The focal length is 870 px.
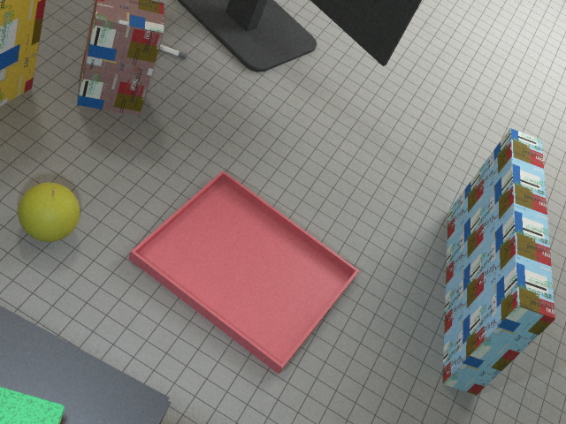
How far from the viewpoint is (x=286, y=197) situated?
1.276 meters

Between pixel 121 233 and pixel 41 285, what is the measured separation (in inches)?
5.28

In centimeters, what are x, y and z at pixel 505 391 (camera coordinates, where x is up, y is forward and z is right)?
(-24.4, 118.1, 30.2)

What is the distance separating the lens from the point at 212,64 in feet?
4.625

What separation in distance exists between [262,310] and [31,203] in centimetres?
31.9

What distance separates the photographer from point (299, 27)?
1.535 meters

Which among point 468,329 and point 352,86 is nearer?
point 468,329

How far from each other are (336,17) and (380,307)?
0.470 meters

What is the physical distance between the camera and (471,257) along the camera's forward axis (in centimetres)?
120.6

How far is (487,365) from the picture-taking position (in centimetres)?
110.7

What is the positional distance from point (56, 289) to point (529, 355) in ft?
2.167

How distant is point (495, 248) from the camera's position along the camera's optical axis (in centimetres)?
113.5

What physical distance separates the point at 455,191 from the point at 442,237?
0.112 m

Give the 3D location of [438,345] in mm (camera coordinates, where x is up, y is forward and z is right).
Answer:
(-184, 1193, 213)

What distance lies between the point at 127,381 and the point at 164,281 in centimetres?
36.9

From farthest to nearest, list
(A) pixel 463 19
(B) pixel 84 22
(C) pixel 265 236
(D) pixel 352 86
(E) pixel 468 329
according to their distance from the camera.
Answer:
(A) pixel 463 19 → (D) pixel 352 86 → (B) pixel 84 22 → (C) pixel 265 236 → (E) pixel 468 329

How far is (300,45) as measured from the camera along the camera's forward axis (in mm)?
1503

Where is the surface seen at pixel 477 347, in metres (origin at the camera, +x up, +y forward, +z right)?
(-0.169, 1.085, 0.242)

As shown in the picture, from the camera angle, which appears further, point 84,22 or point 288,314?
point 84,22

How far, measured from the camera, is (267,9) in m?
1.538

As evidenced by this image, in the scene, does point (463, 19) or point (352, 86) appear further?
point (463, 19)

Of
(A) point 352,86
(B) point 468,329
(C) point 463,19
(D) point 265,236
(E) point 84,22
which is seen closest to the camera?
(B) point 468,329

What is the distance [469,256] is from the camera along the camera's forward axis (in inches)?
47.92
